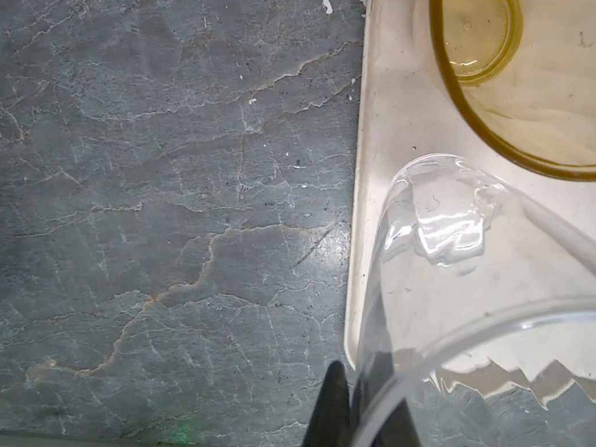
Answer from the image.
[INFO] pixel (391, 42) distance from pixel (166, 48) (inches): 5.2
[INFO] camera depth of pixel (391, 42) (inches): 8.1
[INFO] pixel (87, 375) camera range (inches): 13.3
